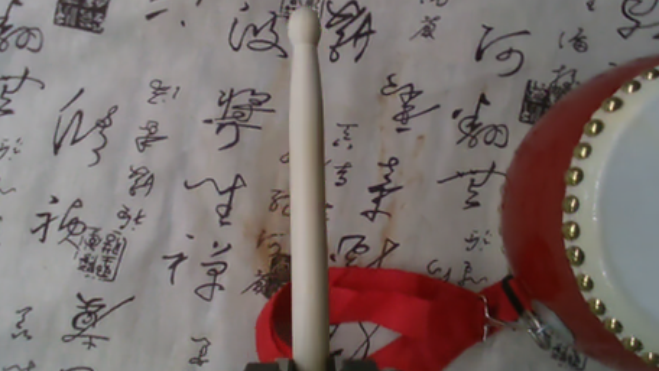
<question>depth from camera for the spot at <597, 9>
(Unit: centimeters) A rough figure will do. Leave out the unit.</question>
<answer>44</answer>
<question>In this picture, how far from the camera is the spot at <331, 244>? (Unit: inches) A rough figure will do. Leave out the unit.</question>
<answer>17</answer>
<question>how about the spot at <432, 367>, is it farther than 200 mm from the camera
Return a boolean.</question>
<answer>True</answer>
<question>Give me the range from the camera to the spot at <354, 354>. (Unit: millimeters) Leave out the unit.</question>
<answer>415</answer>
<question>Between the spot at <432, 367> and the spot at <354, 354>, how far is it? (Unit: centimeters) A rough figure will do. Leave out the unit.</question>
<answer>5</answer>
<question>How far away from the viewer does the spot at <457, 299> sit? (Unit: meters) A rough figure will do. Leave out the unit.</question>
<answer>0.41</answer>
